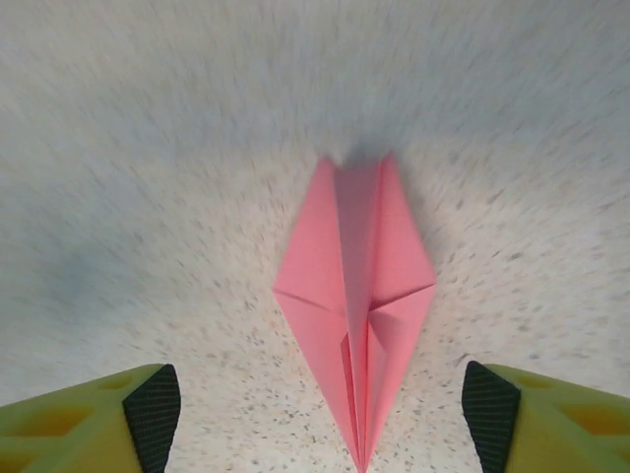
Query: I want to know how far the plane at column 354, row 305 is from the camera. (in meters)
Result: about 0.241 m
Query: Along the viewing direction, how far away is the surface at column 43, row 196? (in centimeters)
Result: about 33.5 cm
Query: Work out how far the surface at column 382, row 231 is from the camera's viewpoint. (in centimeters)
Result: about 25.3 cm
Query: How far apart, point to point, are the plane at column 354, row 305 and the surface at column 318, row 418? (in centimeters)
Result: about 8.2 cm
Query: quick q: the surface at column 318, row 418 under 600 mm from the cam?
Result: yes
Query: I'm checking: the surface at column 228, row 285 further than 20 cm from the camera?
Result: yes
